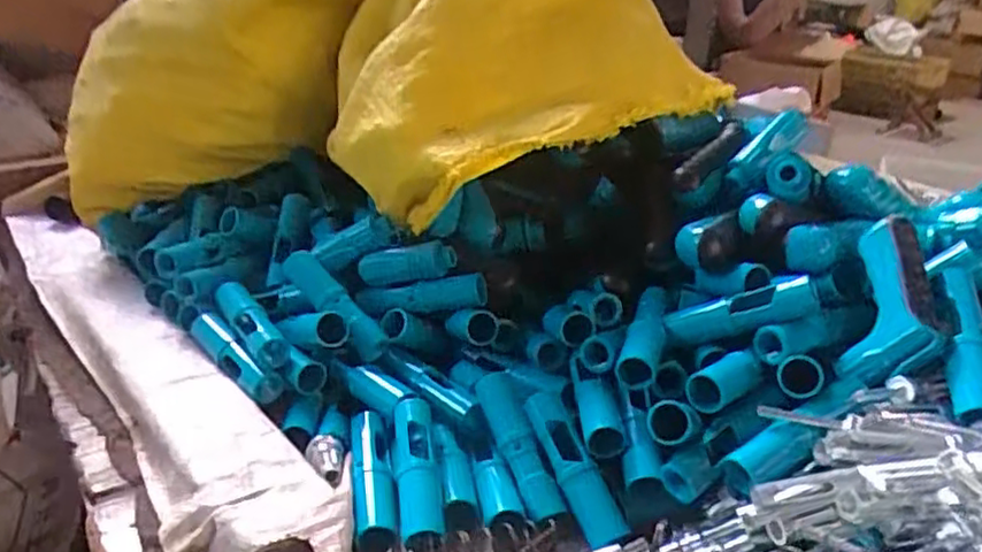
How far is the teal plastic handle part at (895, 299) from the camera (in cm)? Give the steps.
Endpoints: (899, 216), (867, 387)
Actual span ≈ 13.1 cm
Span in pixels = sqrt((899 - 867)^2 + (387 - 216)^2) = 174 px
Focal length ≈ 750 px
Depth = focal length * actual span / span in pixels = 750 * 13.1 / 174 = 56.5 cm
